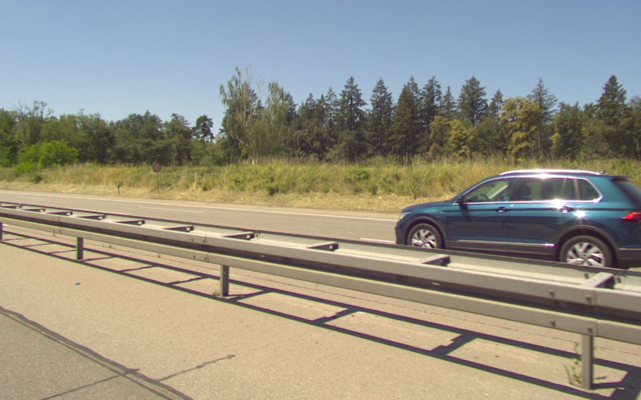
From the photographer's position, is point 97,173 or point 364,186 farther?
point 97,173

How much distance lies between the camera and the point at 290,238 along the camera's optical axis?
13114 millimetres

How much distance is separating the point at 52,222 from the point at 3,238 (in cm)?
400

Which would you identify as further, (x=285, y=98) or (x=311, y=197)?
(x=285, y=98)

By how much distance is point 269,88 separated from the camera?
7059 centimetres

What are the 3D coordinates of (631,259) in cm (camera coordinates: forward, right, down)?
(716, 426, 79)

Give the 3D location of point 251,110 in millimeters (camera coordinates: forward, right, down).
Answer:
(73609, -9780, -12341)

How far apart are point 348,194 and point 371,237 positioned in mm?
17496

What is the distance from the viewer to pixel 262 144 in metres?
68.5

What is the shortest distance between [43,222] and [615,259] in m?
9.14

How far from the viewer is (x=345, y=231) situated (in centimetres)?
1575

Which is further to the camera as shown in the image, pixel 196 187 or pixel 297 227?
pixel 196 187

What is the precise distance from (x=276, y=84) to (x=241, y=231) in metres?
60.7

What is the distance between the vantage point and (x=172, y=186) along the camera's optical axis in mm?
43728

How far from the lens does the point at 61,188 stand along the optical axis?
190 feet

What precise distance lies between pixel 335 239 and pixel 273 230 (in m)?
2.88

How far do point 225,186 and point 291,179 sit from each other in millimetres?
6316

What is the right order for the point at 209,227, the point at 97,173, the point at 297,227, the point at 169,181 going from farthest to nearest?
1. the point at 97,173
2. the point at 169,181
3. the point at 297,227
4. the point at 209,227

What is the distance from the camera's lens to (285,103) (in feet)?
235

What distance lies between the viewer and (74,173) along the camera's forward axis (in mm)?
60518

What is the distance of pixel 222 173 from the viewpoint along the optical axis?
140 ft

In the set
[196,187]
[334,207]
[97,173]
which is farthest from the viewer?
[97,173]

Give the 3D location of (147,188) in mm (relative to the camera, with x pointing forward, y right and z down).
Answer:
(46185, -15271, -1013)
